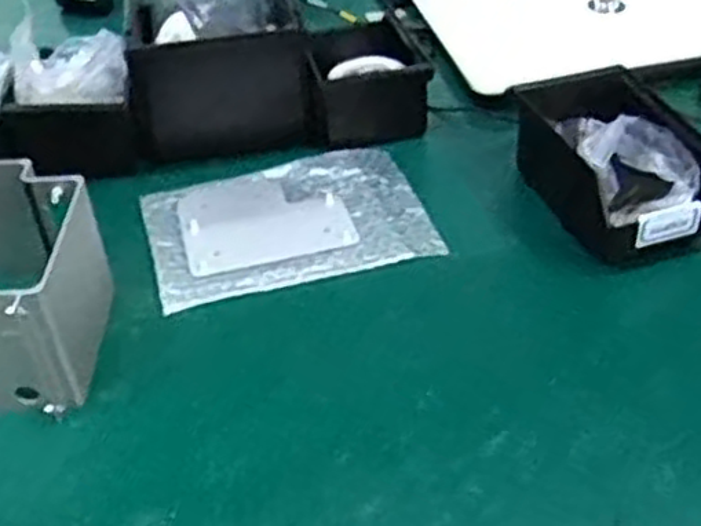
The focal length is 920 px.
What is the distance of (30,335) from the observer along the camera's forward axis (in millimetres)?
572

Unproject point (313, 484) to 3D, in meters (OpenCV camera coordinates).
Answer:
(-0.022, 0.134, 0.556)

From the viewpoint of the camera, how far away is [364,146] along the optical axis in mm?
846

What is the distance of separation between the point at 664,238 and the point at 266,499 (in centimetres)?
35.1

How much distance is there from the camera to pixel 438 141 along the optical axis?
0.85 metres

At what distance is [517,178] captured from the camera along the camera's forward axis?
77.7cm

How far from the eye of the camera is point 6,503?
1.829 ft

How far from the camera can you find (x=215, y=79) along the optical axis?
2.576 ft

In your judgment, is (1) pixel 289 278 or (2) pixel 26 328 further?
(1) pixel 289 278

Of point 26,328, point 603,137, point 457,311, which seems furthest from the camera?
point 603,137

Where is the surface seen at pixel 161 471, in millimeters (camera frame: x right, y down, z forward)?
(-116, 129, 570)

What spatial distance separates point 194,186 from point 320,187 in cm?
10.9

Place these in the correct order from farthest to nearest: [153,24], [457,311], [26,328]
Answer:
1. [153,24]
2. [457,311]
3. [26,328]

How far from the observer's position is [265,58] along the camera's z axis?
0.79 m

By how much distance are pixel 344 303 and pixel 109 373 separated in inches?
6.79

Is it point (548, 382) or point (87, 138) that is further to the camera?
point (87, 138)

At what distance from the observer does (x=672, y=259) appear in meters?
0.68

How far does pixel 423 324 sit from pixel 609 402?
5.52 inches

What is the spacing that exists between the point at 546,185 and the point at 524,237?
50mm

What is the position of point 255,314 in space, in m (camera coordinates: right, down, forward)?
(-0.069, 0.038, 0.671)

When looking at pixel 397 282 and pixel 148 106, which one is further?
pixel 148 106

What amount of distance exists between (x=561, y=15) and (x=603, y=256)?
16.21 inches

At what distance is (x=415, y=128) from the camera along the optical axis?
33.09 inches
